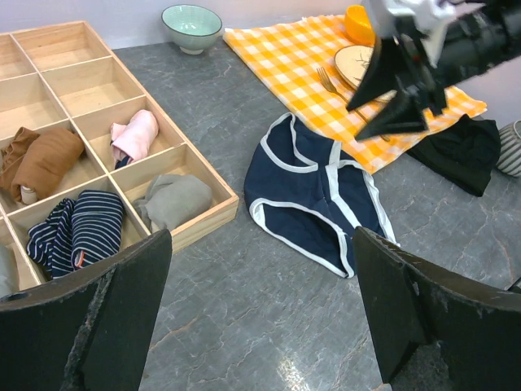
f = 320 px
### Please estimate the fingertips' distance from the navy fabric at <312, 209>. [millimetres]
311

